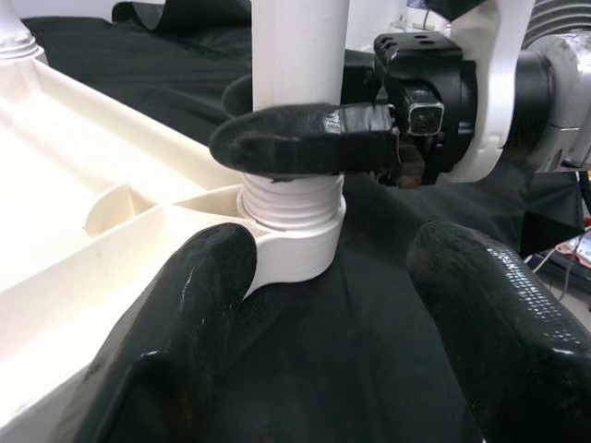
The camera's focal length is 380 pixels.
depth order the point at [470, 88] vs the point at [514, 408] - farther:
the point at [470, 88]
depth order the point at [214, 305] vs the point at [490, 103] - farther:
the point at [490, 103]
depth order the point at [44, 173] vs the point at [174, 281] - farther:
the point at [44, 173]
